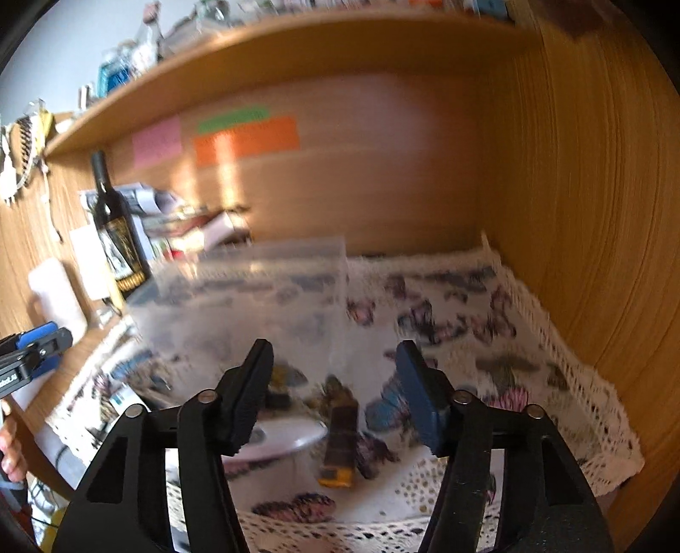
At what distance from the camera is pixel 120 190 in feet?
1.045

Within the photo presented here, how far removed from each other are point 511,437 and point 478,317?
263 millimetres

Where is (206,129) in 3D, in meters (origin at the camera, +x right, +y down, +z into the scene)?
(-0.239, -0.287, 0.389)

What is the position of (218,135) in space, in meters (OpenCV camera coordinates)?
(-0.213, -0.271, 0.396)

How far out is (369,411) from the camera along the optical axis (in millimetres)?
201

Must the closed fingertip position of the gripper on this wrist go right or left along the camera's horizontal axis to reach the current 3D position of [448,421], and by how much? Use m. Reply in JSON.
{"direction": "right", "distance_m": 0.033}

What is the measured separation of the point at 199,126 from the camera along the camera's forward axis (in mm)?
386

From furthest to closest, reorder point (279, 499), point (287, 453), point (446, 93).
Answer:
point (446, 93) → point (287, 453) → point (279, 499)

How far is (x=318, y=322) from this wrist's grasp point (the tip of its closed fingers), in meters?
0.186

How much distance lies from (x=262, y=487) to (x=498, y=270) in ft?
1.255

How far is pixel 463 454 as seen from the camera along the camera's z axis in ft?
0.161

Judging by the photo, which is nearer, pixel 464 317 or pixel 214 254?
pixel 464 317

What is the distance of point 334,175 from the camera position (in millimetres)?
426

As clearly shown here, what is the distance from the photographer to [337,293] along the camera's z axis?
0.368 metres

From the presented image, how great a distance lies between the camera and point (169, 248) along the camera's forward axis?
0.392 metres

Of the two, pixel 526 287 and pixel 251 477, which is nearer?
pixel 251 477

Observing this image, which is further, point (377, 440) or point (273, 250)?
point (273, 250)

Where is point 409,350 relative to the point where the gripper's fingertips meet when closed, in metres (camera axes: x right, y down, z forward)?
(0.029, -0.009, -0.029)

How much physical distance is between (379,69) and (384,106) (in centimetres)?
6.7

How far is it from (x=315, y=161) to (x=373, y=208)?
0.429 feet

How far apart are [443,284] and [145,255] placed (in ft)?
1.628

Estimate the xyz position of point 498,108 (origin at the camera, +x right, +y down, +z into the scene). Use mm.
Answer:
(235, -248, 257)

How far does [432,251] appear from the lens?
470 millimetres

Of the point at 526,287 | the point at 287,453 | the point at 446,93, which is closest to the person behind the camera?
the point at 287,453

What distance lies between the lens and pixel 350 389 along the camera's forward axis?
22.4cm

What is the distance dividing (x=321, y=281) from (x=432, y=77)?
0.394 meters

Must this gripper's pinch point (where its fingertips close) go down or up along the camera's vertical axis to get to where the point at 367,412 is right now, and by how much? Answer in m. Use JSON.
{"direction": "down", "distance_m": 0.073}
